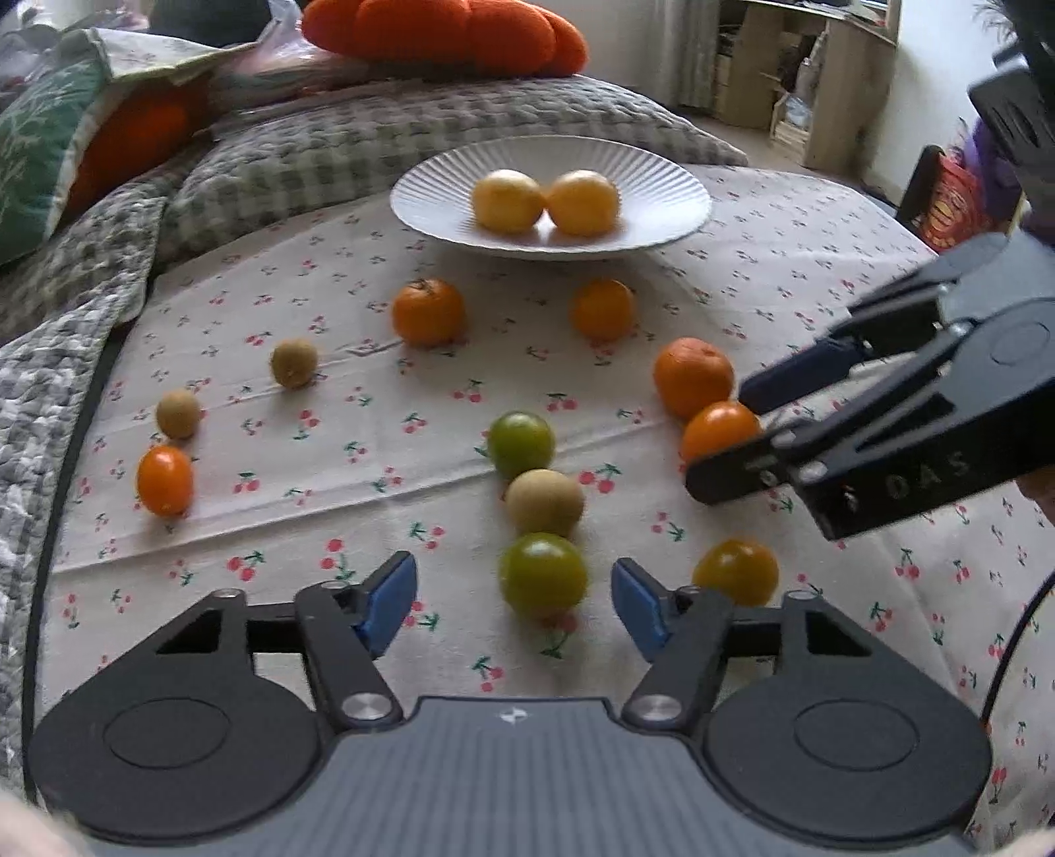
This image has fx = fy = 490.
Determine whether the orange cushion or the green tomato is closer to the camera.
the green tomato
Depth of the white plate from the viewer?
30.3 cm
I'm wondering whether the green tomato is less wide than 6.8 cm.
yes
